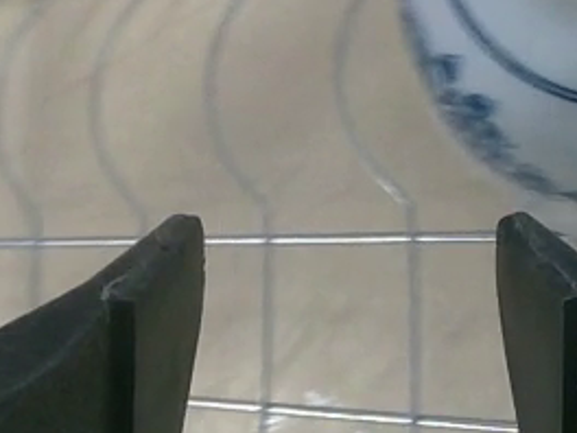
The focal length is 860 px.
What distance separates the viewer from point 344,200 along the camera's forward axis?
0.258 metres

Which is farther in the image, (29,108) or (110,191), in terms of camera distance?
(29,108)

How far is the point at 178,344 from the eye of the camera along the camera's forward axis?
132 millimetres

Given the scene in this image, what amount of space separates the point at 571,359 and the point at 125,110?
9.00 inches

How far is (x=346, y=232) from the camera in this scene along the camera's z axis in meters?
0.257

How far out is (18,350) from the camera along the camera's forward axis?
0.093 metres

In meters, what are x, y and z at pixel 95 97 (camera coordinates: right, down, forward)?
(-0.069, -0.043, 0.310)

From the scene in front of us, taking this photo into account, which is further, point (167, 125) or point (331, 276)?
point (167, 125)

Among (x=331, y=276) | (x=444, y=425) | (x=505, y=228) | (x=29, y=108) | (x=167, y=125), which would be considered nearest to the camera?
(x=505, y=228)

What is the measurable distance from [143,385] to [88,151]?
210 mm

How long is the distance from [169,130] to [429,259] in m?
0.102

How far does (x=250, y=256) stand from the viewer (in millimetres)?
272

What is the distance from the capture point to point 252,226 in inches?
10.75

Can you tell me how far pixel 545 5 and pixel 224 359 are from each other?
0.171m

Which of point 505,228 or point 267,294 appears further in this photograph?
point 267,294

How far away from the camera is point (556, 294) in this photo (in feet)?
0.346

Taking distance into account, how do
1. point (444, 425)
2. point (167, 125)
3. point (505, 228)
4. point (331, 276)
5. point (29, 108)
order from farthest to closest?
point (29, 108) > point (167, 125) > point (331, 276) > point (444, 425) > point (505, 228)

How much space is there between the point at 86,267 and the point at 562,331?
8.90 inches

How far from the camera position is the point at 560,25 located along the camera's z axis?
13.5 centimetres

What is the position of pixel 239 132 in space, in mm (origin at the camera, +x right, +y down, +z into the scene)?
(-16, -28, 279)

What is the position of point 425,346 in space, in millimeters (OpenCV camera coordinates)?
(39, 36, 242)

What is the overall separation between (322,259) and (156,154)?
0.239 feet

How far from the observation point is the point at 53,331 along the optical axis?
98mm
